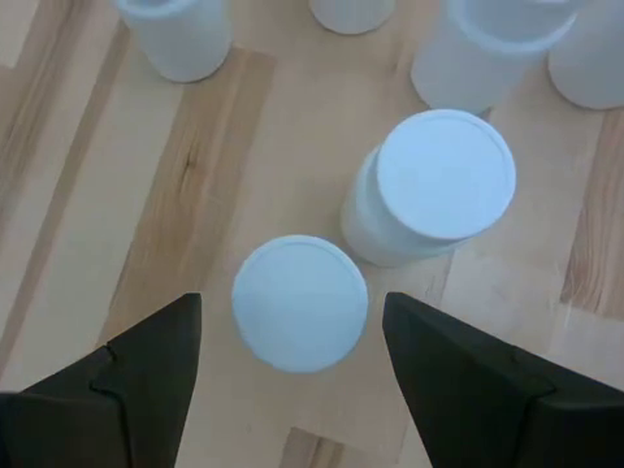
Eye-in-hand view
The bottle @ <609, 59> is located fifteen centimetres from the end effector's fingertips.
